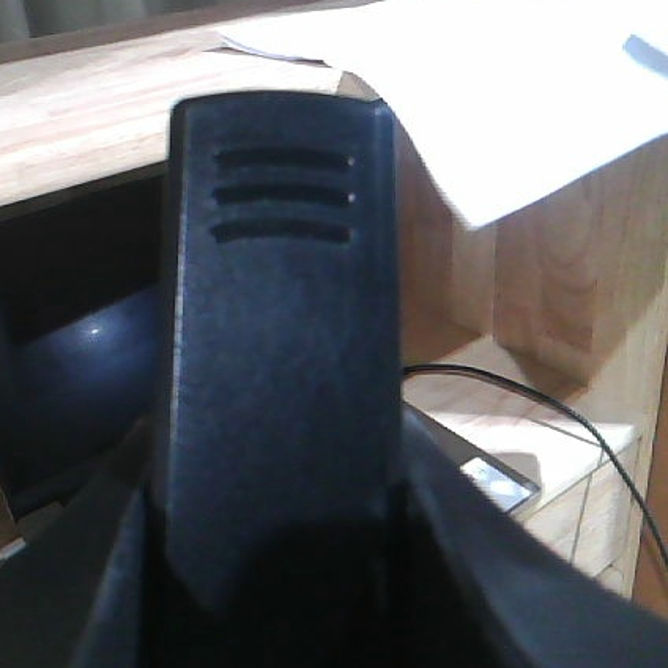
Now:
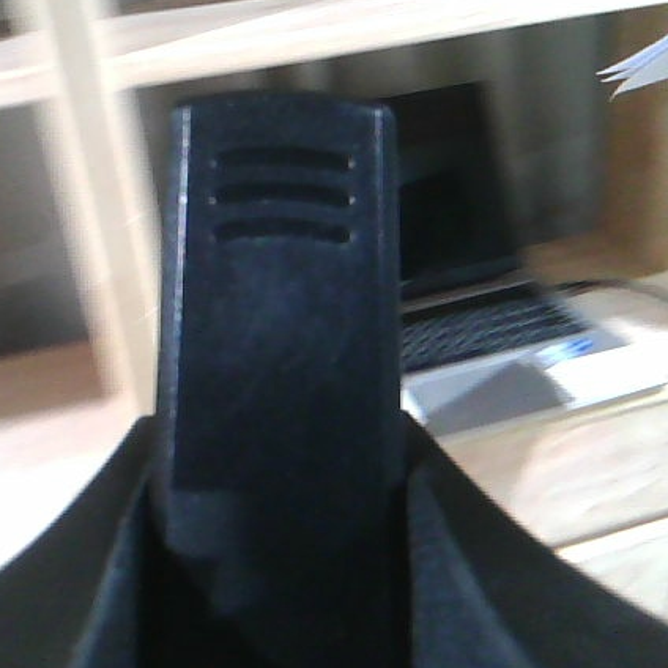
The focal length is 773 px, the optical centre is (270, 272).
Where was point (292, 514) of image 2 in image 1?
moved
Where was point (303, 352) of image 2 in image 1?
moved
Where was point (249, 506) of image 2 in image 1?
moved
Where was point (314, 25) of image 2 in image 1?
[40, 132]
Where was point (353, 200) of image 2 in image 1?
moved
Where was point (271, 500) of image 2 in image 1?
moved
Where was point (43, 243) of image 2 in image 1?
out of view
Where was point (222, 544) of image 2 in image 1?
moved
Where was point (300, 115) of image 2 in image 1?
moved
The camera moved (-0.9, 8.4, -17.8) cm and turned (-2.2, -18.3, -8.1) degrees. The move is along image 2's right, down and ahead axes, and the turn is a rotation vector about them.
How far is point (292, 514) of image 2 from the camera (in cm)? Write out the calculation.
Match in image 1: it moved, so can't triangulate
Depth ≈ 9.5 cm
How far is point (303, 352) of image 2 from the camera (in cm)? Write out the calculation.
Match in image 1: it moved, so can't triangulate
Depth ≈ 9.9 cm
